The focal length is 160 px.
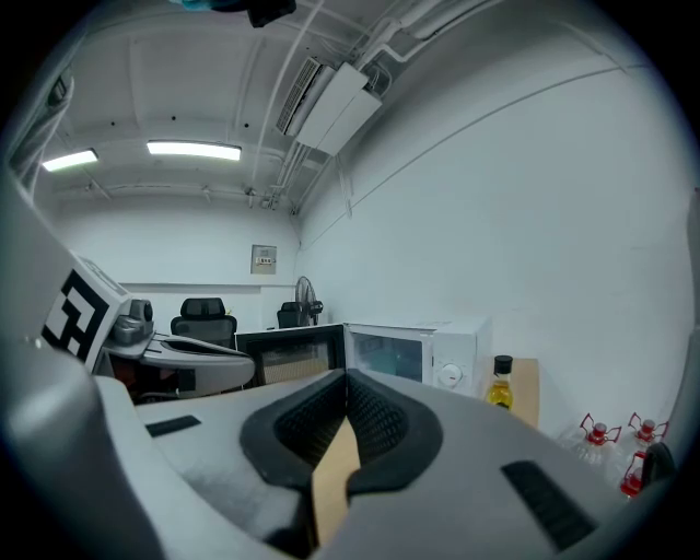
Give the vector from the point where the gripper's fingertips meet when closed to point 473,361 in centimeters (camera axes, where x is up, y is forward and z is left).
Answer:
(-8.4, 13.2, -22.6)

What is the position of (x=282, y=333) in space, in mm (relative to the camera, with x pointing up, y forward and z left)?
(-145, 463, 200)

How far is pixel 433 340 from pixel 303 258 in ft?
8.975

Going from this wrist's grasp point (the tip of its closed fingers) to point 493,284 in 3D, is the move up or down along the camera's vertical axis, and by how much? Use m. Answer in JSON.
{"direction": "up", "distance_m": 0.051}

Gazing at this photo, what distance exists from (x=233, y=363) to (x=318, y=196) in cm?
274.4

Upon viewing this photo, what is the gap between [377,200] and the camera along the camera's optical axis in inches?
55.68

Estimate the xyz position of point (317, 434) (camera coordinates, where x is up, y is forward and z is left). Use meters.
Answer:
(-0.082, 0.071, 0.018)

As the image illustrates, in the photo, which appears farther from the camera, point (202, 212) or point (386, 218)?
point (202, 212)

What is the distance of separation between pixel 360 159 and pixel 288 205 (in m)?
1.871

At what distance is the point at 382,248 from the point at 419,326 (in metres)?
1.085

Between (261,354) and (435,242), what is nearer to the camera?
(261,354)

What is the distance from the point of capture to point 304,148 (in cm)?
175.6

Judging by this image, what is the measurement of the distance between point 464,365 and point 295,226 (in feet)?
10.956

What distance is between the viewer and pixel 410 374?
20.34 inches

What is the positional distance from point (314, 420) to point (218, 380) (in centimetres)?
7.9

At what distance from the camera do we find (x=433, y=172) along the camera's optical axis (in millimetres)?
955

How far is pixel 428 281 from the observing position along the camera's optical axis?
40.64 inches

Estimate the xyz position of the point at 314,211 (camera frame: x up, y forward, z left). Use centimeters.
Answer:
(117.9, 251.1, 57.1)

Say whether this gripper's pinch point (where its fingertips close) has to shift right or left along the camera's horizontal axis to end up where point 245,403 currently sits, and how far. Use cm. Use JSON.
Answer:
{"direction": "left", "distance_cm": 3.9}

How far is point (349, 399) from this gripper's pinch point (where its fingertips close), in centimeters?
2.6

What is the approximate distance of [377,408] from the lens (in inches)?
2.84

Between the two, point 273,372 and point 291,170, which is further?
point 291,170

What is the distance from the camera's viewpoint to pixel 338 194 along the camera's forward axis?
194.6 cm

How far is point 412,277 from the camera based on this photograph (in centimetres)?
112.7

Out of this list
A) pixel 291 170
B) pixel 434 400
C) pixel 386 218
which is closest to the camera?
pixel 434 400

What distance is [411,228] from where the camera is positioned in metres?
1.129

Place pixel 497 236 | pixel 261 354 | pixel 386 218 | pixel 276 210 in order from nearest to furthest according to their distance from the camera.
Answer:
pixel 261 354 < pixel 497 236 < pixel 386 218 < pixel 276 210
